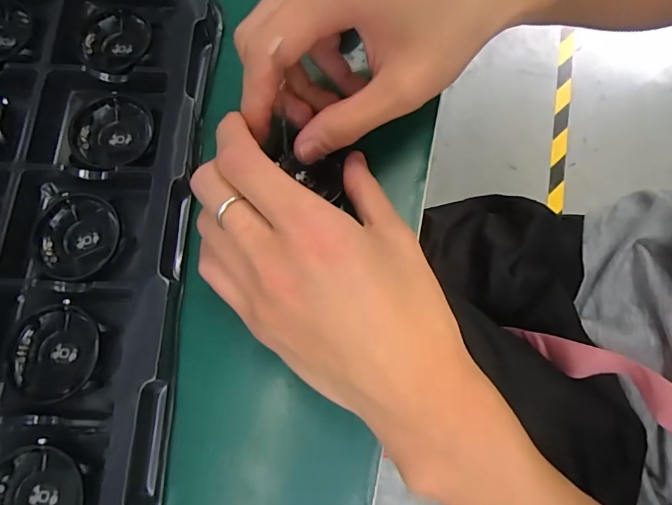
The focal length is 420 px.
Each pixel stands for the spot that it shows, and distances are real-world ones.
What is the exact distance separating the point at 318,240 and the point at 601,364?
0.294 m

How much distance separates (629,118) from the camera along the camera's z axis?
1.123 m

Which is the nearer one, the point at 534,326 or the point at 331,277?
the point at 331,277

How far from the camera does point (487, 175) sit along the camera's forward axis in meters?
1.123

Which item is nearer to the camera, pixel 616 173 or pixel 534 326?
pixel 534 326

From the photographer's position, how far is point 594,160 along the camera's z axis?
114.8cm

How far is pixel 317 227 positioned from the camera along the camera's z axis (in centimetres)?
15.7

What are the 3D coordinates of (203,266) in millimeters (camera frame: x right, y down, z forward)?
(-62, 7, 197)

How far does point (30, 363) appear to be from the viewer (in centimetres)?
19.9

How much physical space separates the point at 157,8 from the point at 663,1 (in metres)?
0.325

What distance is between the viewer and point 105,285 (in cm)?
20.9

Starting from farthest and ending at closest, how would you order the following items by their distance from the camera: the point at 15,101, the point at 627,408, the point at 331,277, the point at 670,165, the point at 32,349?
the point at 670,165
the point at 627,408
the point at 15,101
the point at 32,349
the point at 331,277

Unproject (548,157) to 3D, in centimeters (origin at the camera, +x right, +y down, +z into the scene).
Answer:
(56.2, -25.1, 110.9)

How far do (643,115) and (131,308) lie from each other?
134.8 centimetres

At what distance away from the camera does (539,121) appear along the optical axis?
110.7 centimetres

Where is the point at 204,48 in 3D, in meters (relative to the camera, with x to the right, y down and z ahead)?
(-0.077, -0.120, 0.246)

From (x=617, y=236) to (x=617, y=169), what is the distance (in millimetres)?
924

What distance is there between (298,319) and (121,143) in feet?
0.502

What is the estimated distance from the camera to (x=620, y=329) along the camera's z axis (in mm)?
344

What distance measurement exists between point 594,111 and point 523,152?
0.776 ft

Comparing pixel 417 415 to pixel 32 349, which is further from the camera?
pixel 32 349

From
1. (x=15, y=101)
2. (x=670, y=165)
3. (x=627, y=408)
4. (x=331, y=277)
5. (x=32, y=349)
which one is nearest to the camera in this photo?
(x=331, y=277)

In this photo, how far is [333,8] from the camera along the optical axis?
16.9 centimetres
